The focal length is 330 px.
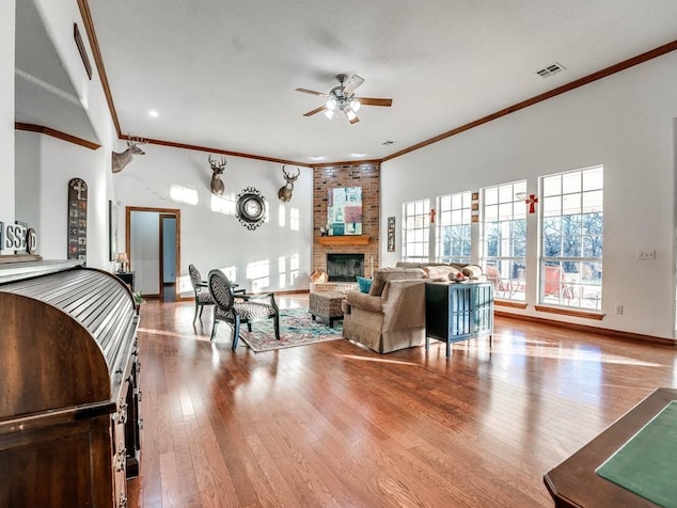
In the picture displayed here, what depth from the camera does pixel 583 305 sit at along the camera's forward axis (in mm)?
4716

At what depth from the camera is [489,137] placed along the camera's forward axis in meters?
5.91

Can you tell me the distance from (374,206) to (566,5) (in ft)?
18.7

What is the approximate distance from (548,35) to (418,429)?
4.21 m

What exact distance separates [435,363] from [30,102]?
4.73 meters

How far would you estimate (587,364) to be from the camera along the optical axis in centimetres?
329

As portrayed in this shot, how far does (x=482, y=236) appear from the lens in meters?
6.10

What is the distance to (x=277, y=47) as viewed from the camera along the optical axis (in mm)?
3783

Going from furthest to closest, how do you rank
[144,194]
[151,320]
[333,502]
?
[144,194] → [151,320] → [333,502]

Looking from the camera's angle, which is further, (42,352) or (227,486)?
(227,486)

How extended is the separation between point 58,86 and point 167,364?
2.71 metres

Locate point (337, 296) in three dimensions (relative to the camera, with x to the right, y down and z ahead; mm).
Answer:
(-7, 625, 4897)

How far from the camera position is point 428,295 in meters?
3.77

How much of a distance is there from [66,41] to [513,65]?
4.72m

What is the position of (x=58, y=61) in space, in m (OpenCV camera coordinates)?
(-2.15, -1.48, 2.53)

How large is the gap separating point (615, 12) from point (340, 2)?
272 cm

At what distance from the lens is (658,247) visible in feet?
13.0

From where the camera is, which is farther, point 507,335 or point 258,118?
point 258,118

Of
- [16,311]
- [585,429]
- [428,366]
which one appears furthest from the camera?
[428,366]

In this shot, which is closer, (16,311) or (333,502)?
(16,311)

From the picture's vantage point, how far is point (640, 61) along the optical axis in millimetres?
4074

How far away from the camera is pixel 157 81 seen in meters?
4.54

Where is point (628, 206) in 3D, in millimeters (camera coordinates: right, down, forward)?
(3698, -606, 4224)
